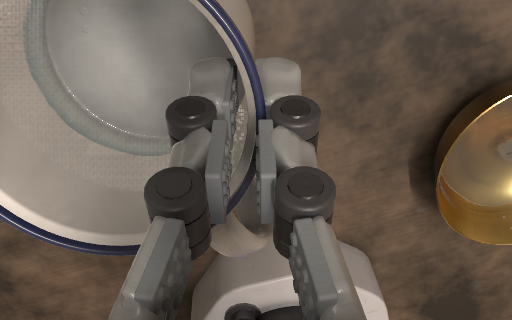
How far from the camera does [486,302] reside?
0.394 metres

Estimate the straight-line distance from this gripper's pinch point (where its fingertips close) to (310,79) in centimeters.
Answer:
15.3

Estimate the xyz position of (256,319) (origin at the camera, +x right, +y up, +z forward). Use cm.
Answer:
(0.0, -10.9, 31.4)

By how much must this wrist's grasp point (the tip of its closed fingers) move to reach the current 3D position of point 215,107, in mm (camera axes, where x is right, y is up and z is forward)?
(-7, -1, -14)

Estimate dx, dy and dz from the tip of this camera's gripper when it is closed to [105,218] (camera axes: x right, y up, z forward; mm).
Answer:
(-45, -33, 18)

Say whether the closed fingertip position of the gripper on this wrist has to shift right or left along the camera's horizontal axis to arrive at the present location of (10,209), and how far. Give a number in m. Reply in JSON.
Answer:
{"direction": "left", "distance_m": 0.068}

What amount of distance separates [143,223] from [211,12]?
72 millimetres

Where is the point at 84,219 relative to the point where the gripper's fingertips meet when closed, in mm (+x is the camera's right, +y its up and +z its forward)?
(-51, -33, 15)

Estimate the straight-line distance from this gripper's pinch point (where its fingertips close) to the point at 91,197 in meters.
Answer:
0.064

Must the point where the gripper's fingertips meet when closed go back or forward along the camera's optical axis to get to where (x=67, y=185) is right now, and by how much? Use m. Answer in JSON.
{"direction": "forward", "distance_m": 0.024}

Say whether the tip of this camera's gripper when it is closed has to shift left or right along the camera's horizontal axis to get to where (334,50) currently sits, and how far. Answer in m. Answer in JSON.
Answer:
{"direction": "right", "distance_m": 0.048}

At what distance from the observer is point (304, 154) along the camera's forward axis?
108 millimetres

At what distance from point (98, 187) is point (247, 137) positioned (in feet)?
0.215

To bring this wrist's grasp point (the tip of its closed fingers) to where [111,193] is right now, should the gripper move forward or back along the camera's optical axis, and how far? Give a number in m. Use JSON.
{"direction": "forward", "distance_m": 0.030}

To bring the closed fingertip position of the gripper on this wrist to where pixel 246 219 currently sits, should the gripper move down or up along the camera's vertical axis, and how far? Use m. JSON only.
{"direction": "down", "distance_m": 0.037}

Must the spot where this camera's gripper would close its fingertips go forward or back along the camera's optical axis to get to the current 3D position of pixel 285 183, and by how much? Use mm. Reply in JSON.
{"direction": "back", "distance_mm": 34}

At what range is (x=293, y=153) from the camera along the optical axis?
0.104m

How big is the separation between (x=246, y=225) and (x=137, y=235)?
0.047m

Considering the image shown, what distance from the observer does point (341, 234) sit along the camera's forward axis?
34.2cm

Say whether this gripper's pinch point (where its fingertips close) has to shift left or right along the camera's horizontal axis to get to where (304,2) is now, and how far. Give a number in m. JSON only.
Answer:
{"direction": "right", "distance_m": 0.029}
